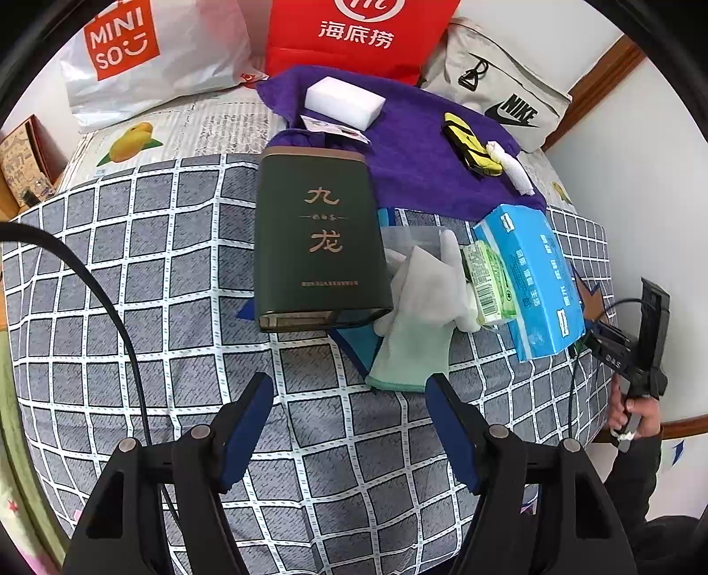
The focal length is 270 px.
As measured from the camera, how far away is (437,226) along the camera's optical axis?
9.93 inches

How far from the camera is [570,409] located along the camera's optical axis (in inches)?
9.63

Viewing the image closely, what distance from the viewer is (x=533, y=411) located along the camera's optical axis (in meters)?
0.236

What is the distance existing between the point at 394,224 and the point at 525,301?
0.485 ft

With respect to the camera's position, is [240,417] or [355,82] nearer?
[240,417]

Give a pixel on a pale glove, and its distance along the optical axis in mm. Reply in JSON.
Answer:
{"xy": [416, 319], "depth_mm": 187}

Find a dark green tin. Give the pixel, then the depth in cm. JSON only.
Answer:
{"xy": [319, 239], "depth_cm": 14.9}

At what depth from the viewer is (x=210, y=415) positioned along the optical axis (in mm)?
156

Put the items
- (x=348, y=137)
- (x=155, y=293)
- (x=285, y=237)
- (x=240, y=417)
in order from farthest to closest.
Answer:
(x=348, y=137)
(x=155, y=293)
(x=285, y=237)
(x=240, y=417)

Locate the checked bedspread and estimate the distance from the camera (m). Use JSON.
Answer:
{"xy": [132, 265], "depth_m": 0.164}

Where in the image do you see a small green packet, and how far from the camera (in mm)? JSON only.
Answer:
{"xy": [489, 283], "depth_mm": 209}

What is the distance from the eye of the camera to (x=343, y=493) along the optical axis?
0.160m

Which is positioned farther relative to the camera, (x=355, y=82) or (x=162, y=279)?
(x=355, y=82)

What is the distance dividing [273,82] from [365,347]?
0.339 meters

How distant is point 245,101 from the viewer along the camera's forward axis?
24.3cm

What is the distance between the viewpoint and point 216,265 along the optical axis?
177 millimetres

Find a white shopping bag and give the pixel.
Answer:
[146,58]

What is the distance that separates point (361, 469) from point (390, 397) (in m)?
0.059

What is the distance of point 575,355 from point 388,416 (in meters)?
0.292

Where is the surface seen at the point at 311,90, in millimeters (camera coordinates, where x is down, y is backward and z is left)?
(-241, -228, 42)

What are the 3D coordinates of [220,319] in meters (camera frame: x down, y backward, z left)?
(0.008, -0.171, 0.088)

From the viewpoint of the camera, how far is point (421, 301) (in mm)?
184

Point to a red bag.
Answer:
[358,35]
